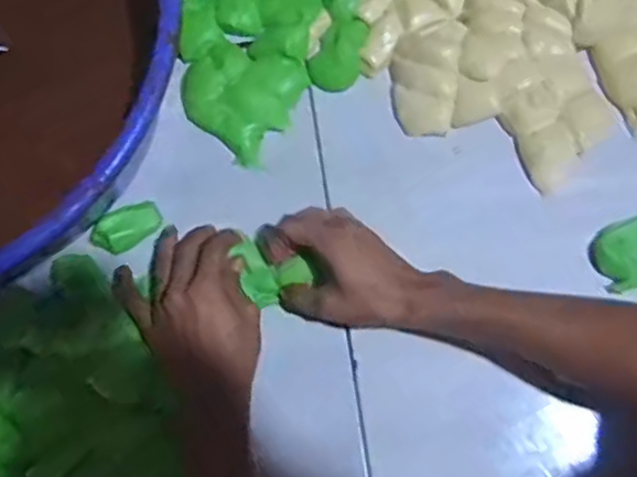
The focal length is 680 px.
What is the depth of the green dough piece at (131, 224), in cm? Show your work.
Edge pixels: (92, 244), (156, 204)
Actual size: about 6.3 cm
Size in the image = sqrt((156 - 92)^2 + (244 - 204)^2) = 75 px
Depth = focal length * actual size / size in the image = 680 * 6.3 / 75 = 57.1 cm
